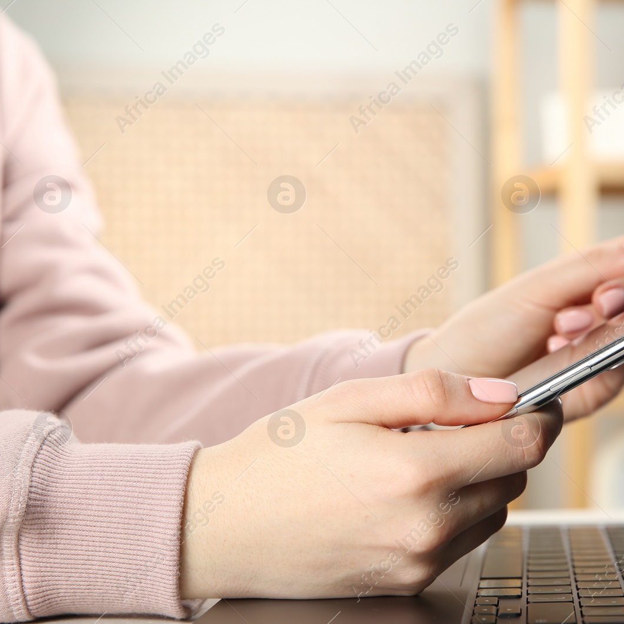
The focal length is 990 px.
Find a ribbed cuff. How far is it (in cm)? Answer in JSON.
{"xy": [104, 528], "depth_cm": 39.6}
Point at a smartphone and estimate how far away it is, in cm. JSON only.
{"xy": [594, 352], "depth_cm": 37.4}
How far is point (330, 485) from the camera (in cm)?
38.9
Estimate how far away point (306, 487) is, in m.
0.391
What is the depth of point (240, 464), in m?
0.401
